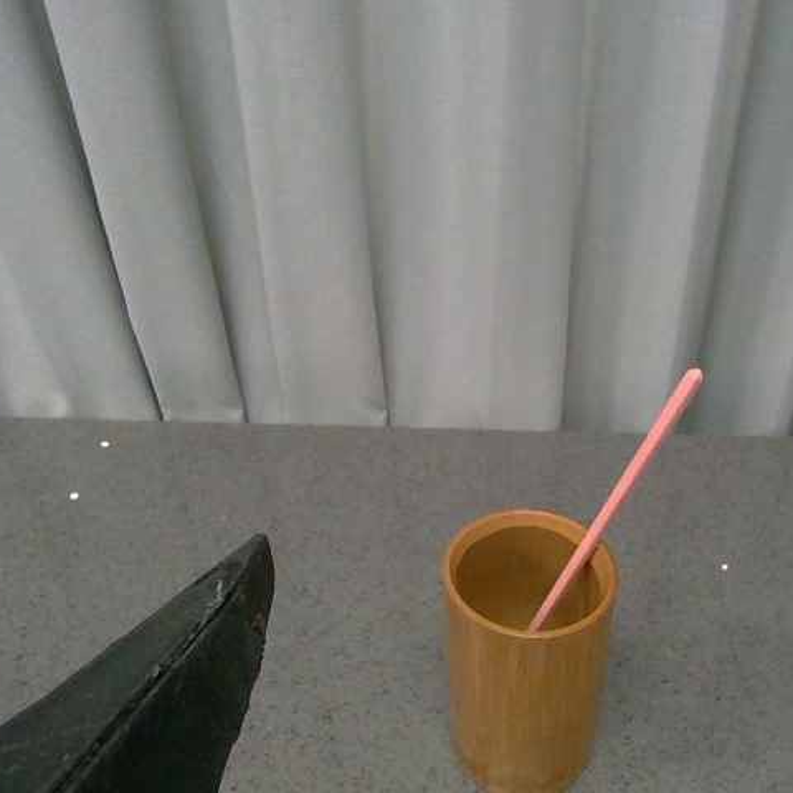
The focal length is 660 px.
As the gripper's camera sees it, which way, up or down, to aim at the orange-brown wooden holder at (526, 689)? Answer: To point right at the orange-brown wooden holder, the image-frame shift for the gripper is down.
How far forward is the orange-brown wooden holder, measured from the fingertips along where the gripper points? Answer: Projected onto the approach axis, the distance from the fingertips to the orange-brown wooden holder comes to 11.5 centimeters.
